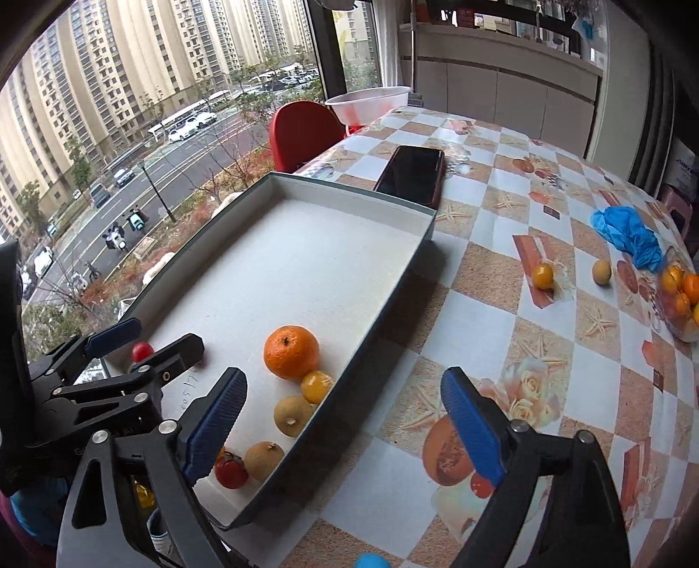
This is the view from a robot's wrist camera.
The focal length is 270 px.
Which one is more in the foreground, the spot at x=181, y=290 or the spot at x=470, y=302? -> The spot at x=470, y=302
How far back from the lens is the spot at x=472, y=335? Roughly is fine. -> ~0.19 meters
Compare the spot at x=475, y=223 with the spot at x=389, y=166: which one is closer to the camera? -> The spot at x=475, y=223
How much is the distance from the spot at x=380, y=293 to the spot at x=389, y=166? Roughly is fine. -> ~0.22 meters
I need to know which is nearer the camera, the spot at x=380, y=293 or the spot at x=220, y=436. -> The spot at x=220, y=436
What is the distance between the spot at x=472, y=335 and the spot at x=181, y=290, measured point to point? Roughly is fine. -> ~0.28 meters
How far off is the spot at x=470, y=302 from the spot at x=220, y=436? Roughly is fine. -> ~0.20 meters
